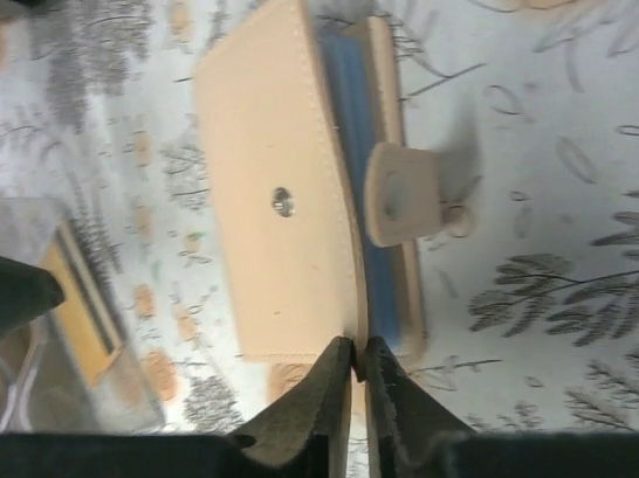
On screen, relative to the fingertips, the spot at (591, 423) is lower.
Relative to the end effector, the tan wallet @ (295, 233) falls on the left.
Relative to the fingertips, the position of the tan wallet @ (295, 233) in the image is higher.
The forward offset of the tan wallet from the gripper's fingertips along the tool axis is 2.5 centimeters.
